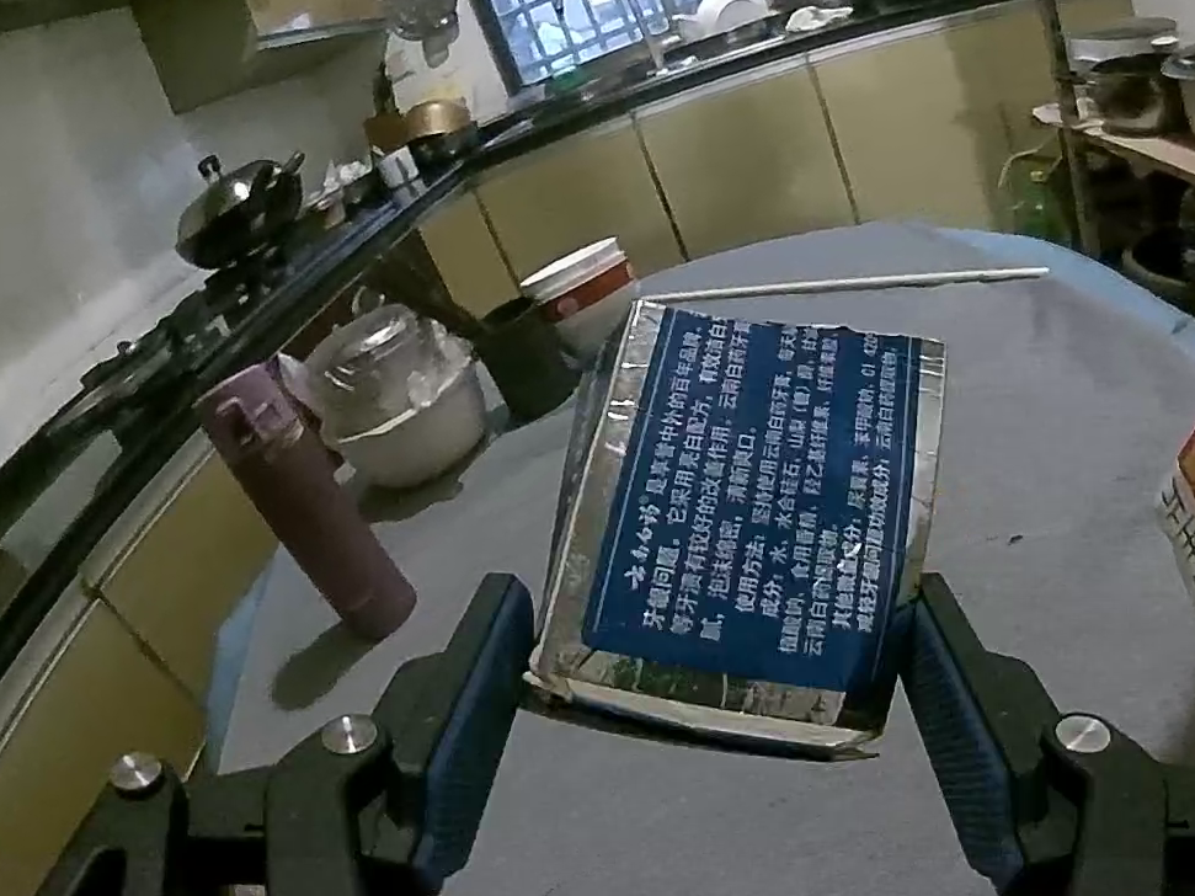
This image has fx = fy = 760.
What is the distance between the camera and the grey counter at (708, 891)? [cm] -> About 27.9cm.
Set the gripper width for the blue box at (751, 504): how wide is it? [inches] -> About 2.2in.
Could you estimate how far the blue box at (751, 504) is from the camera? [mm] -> 109mm.
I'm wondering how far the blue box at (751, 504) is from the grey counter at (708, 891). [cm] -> About 26.4cm, straight-line.
